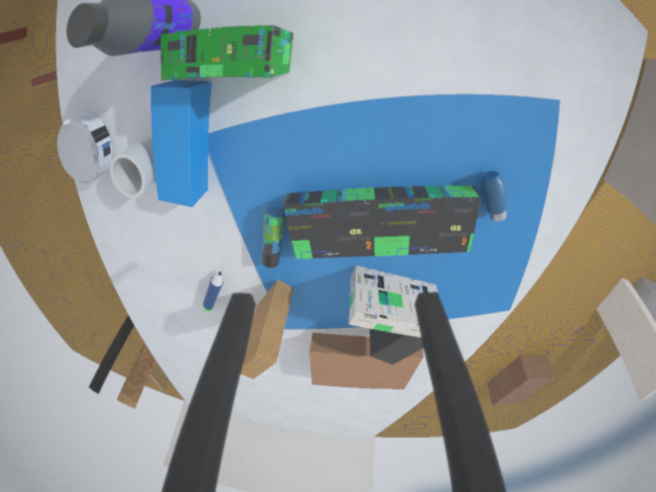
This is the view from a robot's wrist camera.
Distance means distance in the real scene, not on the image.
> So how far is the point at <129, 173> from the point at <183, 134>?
101 mm.
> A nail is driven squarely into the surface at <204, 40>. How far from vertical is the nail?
0°.
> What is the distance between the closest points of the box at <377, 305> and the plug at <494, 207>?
115 mm.
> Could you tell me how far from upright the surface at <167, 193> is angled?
90°.
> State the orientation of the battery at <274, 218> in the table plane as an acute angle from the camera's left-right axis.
79°.
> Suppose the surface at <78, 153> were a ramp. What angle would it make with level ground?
0°.
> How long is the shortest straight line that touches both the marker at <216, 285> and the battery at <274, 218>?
68 mm.
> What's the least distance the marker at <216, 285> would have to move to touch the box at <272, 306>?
57 mm.
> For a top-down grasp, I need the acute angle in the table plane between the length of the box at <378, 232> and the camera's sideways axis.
7°.
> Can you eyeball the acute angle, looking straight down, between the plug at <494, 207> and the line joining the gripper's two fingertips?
64°.
